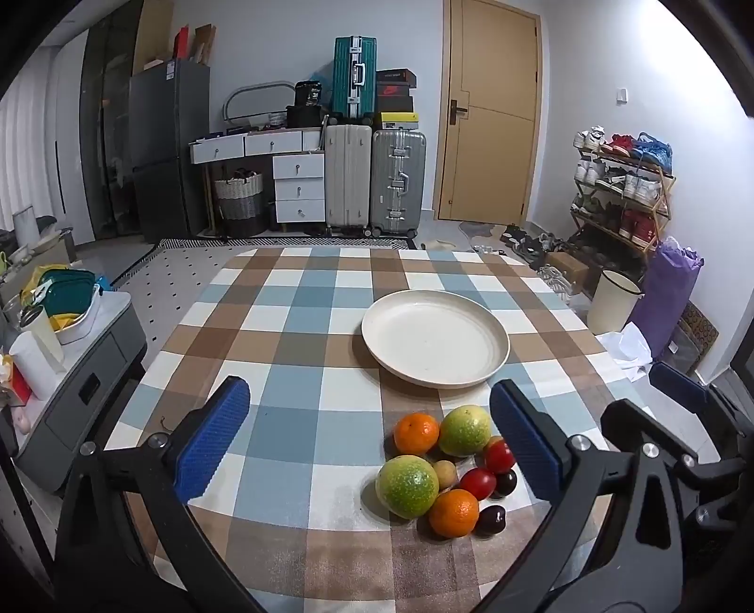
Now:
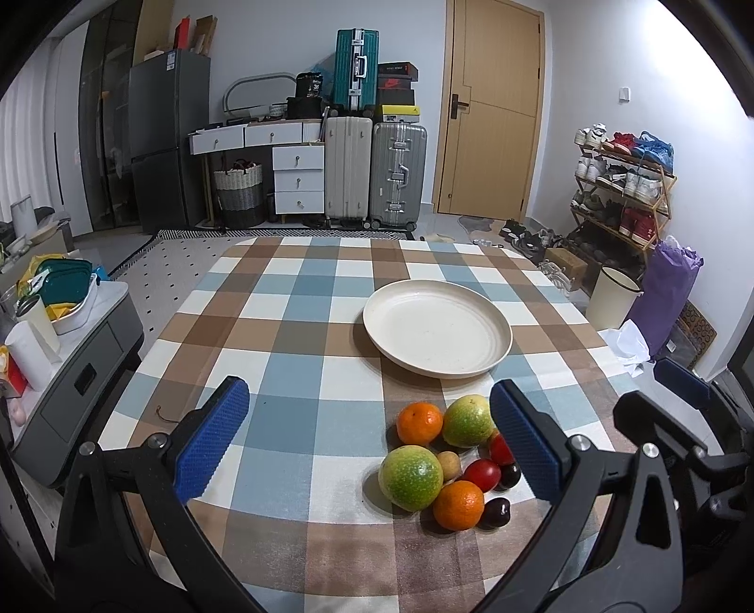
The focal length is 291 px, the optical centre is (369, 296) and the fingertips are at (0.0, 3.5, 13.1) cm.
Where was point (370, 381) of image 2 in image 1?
[368, 391]
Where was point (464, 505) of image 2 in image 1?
[459, 513]
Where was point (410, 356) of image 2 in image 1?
[408, 367]
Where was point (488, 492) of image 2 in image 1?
[484, 500]
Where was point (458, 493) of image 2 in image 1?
[453, 502]
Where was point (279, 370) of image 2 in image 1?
[279, 382]
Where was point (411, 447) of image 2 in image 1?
[407, 457]
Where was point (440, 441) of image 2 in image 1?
[436, 450]
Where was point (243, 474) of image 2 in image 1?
[245, 483]
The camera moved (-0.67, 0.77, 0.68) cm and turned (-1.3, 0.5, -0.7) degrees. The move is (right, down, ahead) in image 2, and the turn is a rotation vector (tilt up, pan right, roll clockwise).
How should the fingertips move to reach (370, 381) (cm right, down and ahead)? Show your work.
Match in image 1: (368, 391)
Lens distortion: small
Without the rotation = (368, 391) rotated by (1.3, -0.5, 0.7) degrees = (364, 384)
Shift in x = 364 − 370 = -6 px, too small to triangulate
Estimated depth ≈ 36.7 cm
Right of the camera ≈ 0.1 cm
Down from the camera ≈ 11.1 cm
Offset = (right, down, depth) − fingertips = (0.1, 11.1, 36.7) − (0.0, 3.5, 13.1) = (0.1, 7.6, 23.6) cm
Would the fingertips close on that exact spot? no
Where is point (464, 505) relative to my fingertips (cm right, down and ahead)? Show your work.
Match in image 1: (459, 513)
Lens distortion: too large to triangulate
Estimated depth ≈ 17.8 cm
Right of the camera ≈ 7.6 cm
Down from the camera ≈ 16.7 cm
Offset = (right, down, depth) − fingertips = (7.6, 16.7, 17.8) − (0.0, 3.5, 13.1) = (7.6, 13.2, 4.7) cm
Would the fingertips close on that exact spot? no
